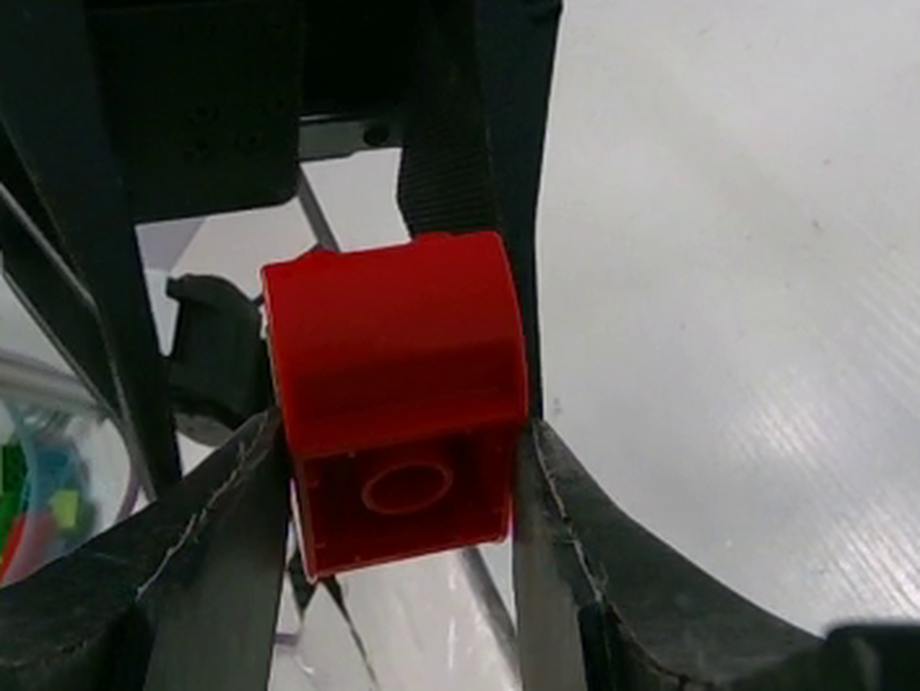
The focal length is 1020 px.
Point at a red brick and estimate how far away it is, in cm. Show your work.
Location: (380, 354)
Endpoints: (285, 420), (525, 377)
Span in the image = sqrt((525 - 285)^2 + (420 - 377)^2) = 244 px
Physical span ≈ 3.2 cm
Distance from the camera = focal length * physical span / span in the image = 1020 * 3.2 / 244 = 13.4 cm
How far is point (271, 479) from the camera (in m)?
0.127
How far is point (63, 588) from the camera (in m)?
0.083
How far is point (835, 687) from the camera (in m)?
0.034
